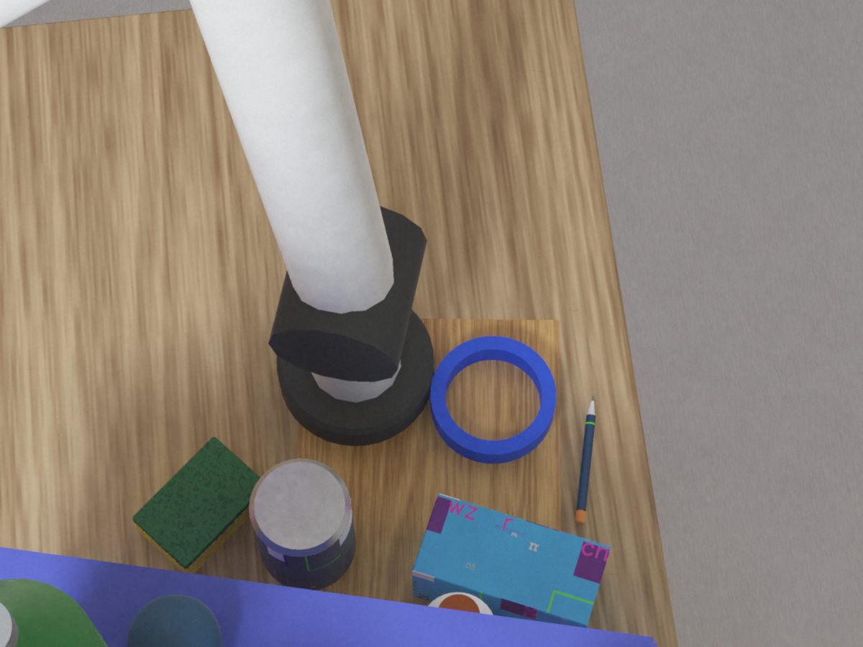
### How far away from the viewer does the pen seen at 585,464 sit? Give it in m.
1.62

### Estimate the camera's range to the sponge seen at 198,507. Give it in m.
1.58

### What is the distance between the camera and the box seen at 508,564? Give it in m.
1.52

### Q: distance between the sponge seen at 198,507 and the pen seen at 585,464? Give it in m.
0.30

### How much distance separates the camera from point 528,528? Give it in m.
1.53

